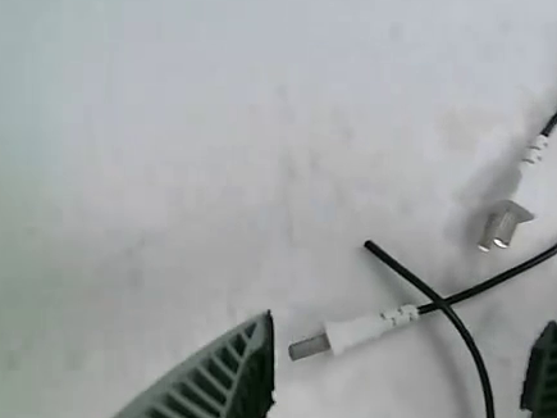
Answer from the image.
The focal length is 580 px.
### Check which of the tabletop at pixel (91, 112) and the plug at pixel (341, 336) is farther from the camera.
I think the tabletop.

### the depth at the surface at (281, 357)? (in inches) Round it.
I'd estimate 9 inches.

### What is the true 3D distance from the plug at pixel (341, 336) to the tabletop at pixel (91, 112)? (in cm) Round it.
That's roughly 15 centimetres.

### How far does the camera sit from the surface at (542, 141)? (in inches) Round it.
I'd say 9 inches.

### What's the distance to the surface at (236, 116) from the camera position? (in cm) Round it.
It's roughly 26 centimetres from the lens.

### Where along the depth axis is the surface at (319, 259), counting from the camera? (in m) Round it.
I'd say 0.24 metres.

